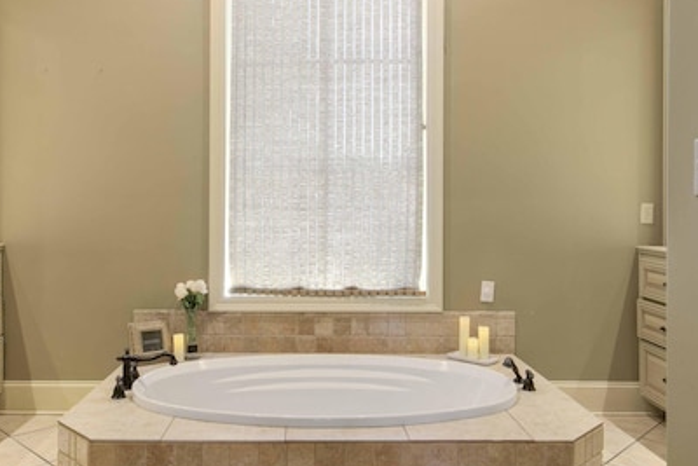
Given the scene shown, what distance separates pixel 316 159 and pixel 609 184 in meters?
1.57

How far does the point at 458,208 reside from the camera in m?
3.16

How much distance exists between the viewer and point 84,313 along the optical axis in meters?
3.08

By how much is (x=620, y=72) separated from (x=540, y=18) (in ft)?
1.70

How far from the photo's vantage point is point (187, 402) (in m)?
2.69

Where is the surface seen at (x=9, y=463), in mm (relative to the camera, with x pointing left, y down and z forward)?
(1461, 986, 2501)

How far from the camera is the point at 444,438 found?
6.83 ft

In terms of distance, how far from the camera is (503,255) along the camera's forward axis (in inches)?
126

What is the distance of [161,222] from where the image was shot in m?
3.07

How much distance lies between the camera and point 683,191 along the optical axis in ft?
4.28

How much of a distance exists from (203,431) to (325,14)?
2120 mm

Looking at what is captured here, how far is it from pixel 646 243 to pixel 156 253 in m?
2.62

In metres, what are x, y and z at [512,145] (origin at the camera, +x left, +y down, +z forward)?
(-0.87, -0.47, 3.16)

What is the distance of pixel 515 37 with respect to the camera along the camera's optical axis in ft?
10.2

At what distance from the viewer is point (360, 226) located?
314 centimetres

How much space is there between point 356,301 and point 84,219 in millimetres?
1516

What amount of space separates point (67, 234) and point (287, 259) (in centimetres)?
118

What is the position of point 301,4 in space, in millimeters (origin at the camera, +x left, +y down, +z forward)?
(256, -1216, 3016)
